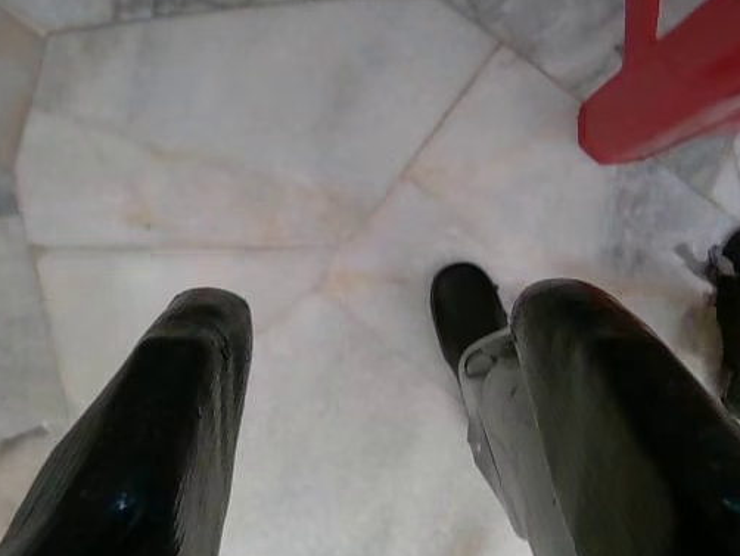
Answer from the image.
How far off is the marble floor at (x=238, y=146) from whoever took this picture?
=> The marble floor at (x=238, y=146) sits about 63.8cm away.
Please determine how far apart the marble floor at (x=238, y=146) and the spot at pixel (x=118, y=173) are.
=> About 13.7cm, straight-line.
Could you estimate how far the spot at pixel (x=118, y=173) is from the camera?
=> I'd say 64.5cm.
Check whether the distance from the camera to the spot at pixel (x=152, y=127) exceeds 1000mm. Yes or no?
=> No
